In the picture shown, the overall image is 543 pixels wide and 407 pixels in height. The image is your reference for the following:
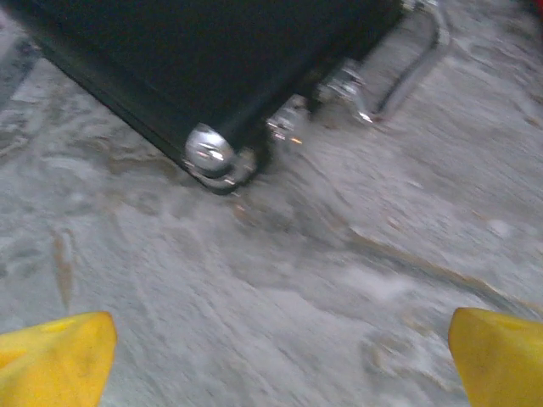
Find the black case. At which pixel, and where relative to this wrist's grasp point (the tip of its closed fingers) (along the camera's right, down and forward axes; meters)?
(195, 68), offset (-0.043, -0.105, 0.079)

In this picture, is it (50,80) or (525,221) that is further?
(50,80)

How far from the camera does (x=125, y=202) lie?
0.219 metres

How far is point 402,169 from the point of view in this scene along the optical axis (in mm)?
213

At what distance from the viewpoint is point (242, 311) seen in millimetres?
188

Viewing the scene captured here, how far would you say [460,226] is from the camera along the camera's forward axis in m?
0.197

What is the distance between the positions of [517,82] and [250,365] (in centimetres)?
25.6

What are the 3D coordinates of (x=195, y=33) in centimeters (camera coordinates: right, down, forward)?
(-4.4, -9.3, 18.1)

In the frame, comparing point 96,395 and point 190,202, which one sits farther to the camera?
point 190,202

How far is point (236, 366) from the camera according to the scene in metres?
0.177

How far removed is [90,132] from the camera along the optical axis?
241mm

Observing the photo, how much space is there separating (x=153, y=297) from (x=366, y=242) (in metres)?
0.130

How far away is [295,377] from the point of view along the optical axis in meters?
0.173

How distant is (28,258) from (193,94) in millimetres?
153

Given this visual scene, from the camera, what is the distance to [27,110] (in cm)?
25.4

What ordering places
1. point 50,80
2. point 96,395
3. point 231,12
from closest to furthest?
point 96,395 → point 231,12 → point 50,80

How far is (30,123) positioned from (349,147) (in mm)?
237

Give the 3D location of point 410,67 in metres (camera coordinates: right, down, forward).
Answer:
(0.097, -0.099, 0.238)
